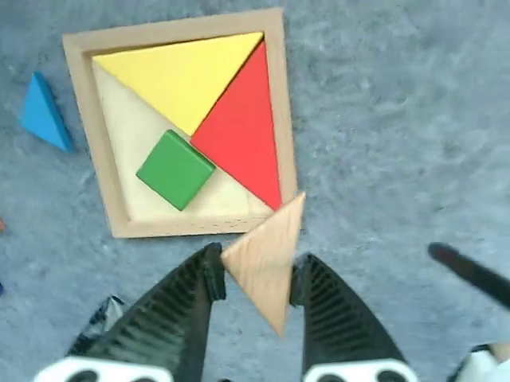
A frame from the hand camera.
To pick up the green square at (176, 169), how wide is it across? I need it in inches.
about 1.4 inches
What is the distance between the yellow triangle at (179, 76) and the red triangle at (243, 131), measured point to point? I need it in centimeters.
about 4.6 centimeters
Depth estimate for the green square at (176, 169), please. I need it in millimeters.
about 211 millimeters
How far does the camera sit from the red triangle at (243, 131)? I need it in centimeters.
about 20.1 centimeters
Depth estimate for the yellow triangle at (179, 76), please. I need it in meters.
about 0.197 meters
